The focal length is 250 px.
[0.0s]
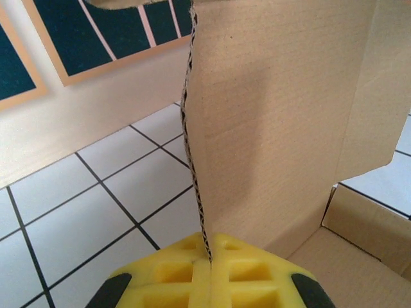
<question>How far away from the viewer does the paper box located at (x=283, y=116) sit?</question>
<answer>129 millimeters</answer>
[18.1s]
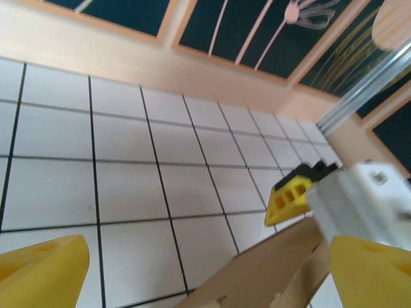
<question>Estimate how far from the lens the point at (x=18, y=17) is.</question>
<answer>374 millimeters</answer>
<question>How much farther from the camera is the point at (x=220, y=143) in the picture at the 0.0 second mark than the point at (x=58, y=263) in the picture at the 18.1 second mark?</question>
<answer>29 millimeters</answer>
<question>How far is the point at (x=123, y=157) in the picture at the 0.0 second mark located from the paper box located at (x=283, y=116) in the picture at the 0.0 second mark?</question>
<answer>299 millimeters</answer>
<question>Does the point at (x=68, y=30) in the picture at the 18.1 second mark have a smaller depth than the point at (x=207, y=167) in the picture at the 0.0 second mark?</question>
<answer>no</answer>
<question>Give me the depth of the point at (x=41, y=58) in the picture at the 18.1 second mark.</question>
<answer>428 millimeters</answer>
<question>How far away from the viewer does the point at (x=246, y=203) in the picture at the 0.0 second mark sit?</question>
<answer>139 millimeters</answer>
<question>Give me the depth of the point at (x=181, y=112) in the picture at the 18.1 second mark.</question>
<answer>544 millimeters</answer>
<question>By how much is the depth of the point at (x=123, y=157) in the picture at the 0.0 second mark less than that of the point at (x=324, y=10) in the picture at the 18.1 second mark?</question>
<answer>136 millimeters</answer>
